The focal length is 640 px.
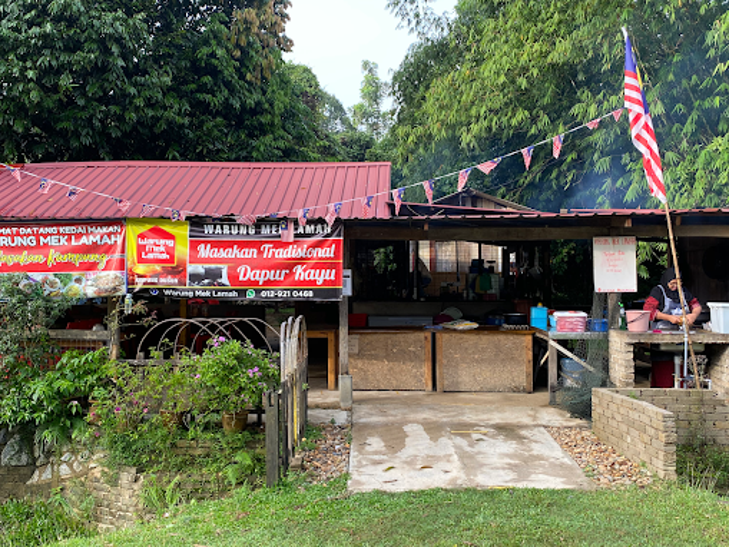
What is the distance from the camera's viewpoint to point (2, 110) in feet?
43.9

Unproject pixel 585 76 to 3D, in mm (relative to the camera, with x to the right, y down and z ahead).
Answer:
(5214, -4675, 15538)

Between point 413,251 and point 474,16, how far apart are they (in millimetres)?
9830

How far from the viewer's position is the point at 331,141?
26012mm

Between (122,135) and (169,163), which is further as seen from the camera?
(122,135)

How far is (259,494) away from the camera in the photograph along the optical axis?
20.6 feet

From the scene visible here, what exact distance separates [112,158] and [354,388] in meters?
9.11

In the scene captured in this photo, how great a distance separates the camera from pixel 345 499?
19.7 feet

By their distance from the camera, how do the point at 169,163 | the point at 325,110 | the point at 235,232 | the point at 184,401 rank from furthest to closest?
the point at 325,110, the point at 169,163, the point at 235,232, the point at 184,401

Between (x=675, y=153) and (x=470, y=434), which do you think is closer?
(x=470, y=434)

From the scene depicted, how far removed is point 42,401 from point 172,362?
1.78 metres

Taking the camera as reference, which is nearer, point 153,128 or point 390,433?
point 390,433

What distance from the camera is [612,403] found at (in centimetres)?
777

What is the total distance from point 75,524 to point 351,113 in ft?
138

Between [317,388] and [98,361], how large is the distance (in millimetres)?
3649

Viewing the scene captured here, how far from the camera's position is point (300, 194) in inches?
396

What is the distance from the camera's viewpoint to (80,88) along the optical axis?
14024mm

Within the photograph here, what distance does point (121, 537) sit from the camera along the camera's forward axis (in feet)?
18.9

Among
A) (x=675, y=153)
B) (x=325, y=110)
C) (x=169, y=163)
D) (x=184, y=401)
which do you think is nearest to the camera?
(x=184, y=401)

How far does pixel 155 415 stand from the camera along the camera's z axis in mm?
7137

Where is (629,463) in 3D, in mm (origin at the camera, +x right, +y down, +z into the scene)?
(2852, 2050, 7098)

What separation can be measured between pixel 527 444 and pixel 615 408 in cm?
110

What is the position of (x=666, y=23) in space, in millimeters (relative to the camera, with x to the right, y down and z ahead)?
(6595, -5472, 14436)
